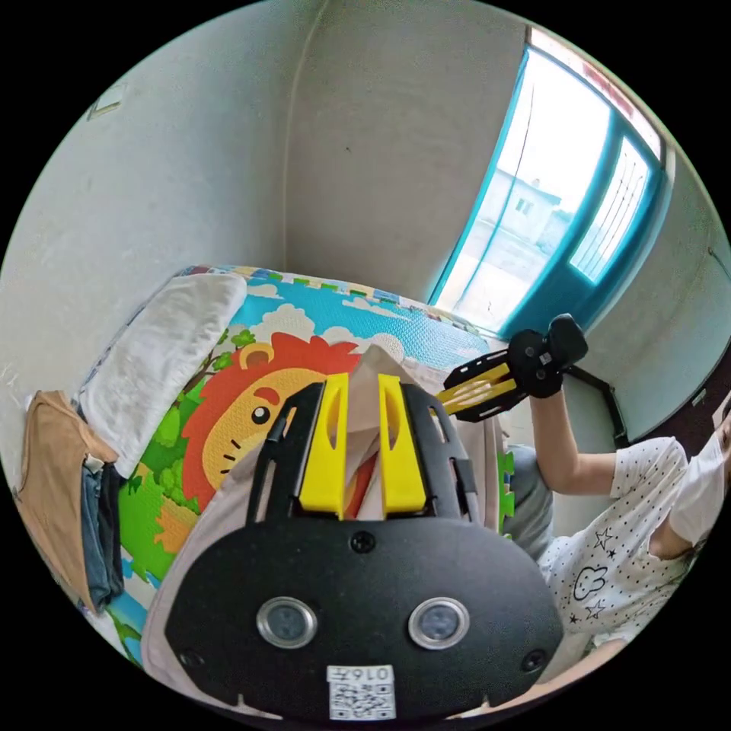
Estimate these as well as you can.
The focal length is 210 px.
the spot at pixel x=469, y=283 vs the spot at pixel x=435, y=384 farther: spot at pixel x=469, y=283
z offset the spot at pixel x=368, y=291 from the spot at pixel x=388, y=488 (millimeters): 593
greater camera distance (the spot at pixel x=391, y=199, the spot at pixel x=419, y=266): spot at pixel x=419, y=266
depth of the spot at pixel x=486, y=454 (millimeters): 409
the spot at pixel x=469, y=283 to the spot at pixel x=388, y=488 straight line (millimeters): 2256
